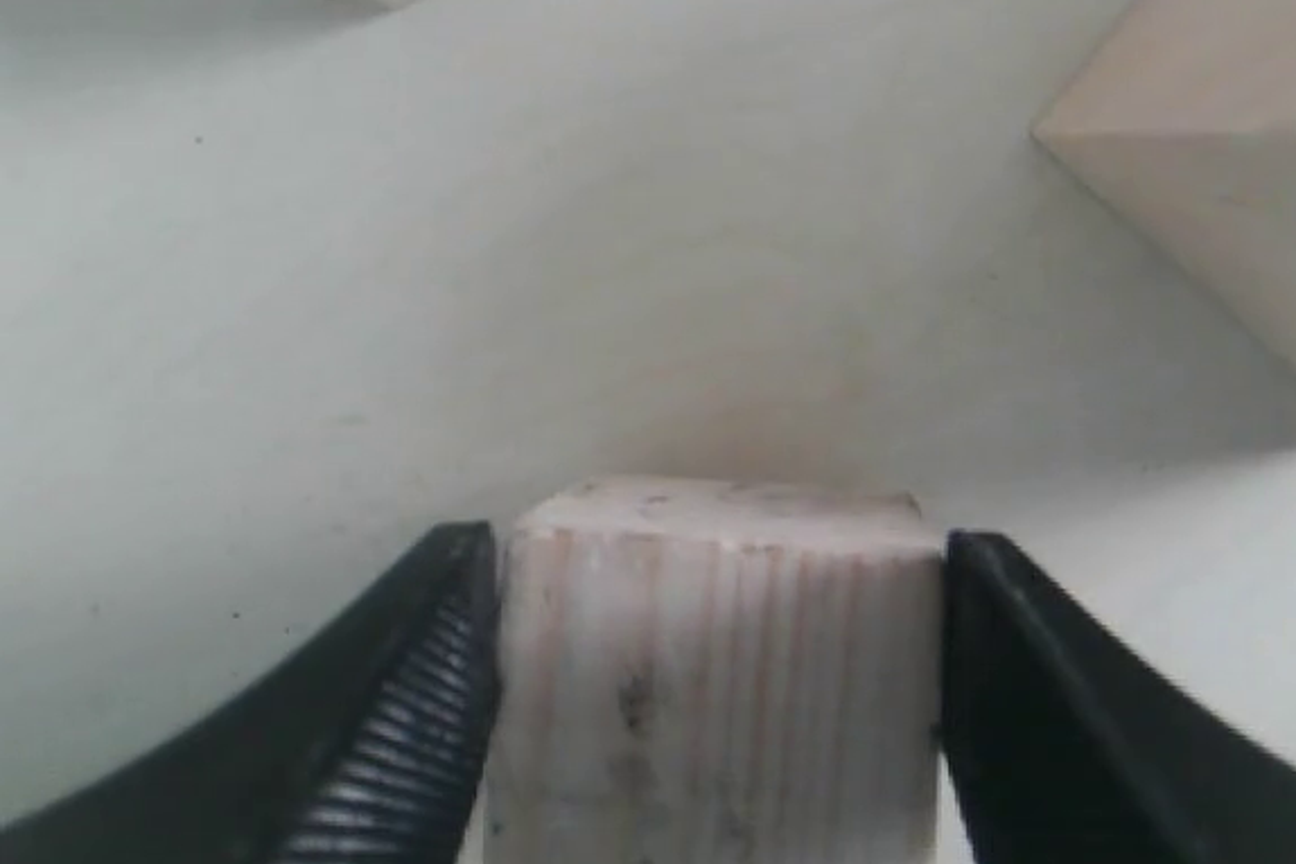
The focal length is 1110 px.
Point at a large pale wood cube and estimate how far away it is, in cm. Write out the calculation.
Pixel: (714, 736)
Edges: (506, 692), (938, 692)
Apparent size = 938 - 506 = 432 px
Real size ≈ 4.4 cm
Depth = focal length * real size / apparent size = 1110 * 4.4 / 432 = 11.3 cm
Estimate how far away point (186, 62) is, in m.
0.160
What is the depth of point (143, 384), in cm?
16.6
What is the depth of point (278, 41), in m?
0.161
